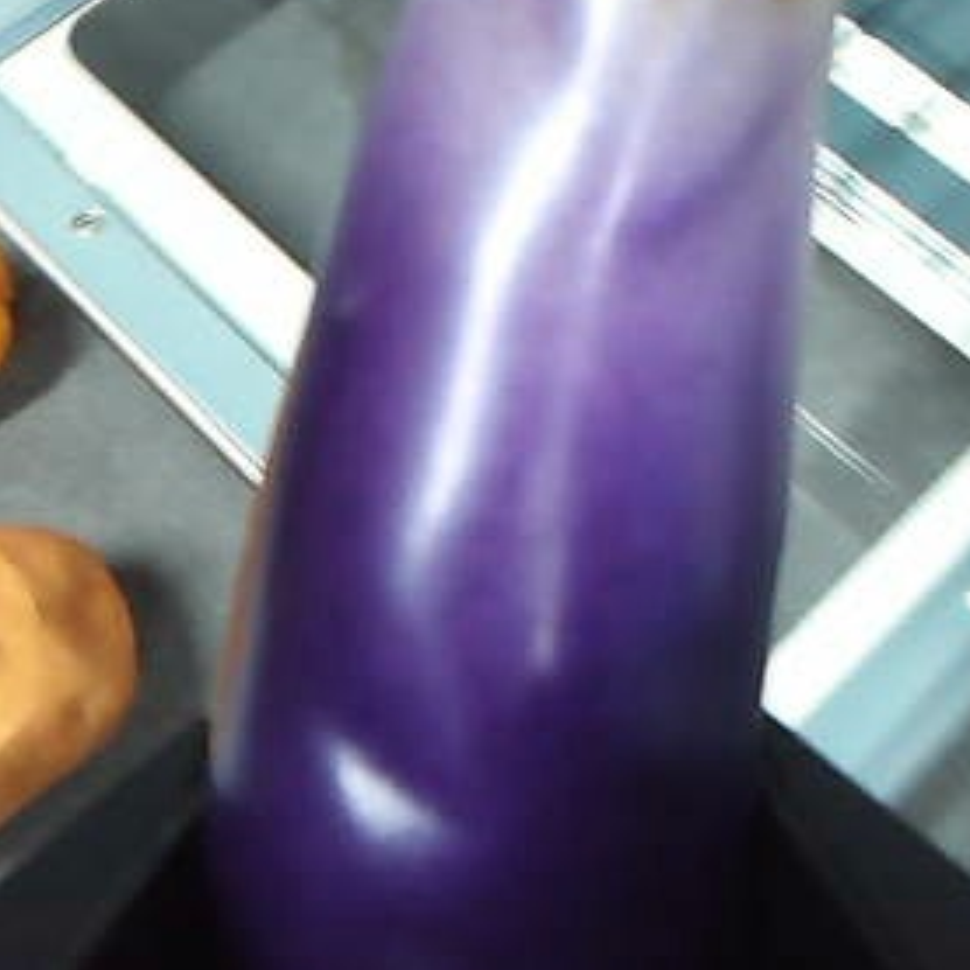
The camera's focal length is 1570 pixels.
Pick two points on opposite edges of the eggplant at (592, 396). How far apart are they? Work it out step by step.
Real span: about 3.0 cm
Opposite edges: (297, 373), (789, 413)
Span in pixels = sqrt((789 - 297)^2 + (413 - 373)^2) = 494 px
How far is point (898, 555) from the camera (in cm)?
34.5
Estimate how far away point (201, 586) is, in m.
0.357
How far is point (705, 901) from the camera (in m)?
0.092
